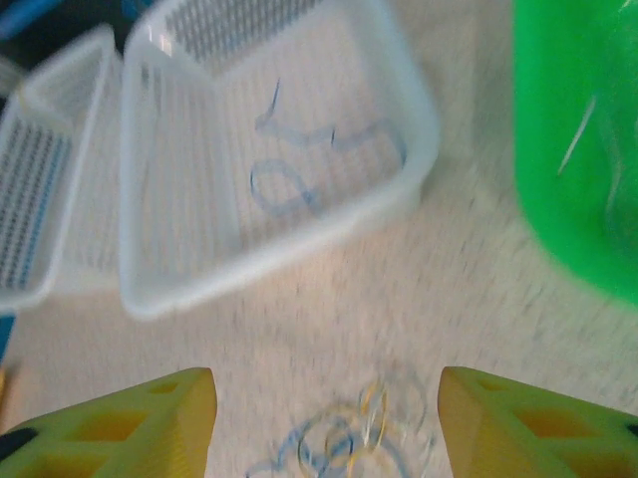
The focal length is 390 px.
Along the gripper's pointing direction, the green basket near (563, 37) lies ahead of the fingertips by 198 millimeters.
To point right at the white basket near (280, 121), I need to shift 45 millimeters left and 5 millimeters up.
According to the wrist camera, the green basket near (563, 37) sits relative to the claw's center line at 81 millimeters up.
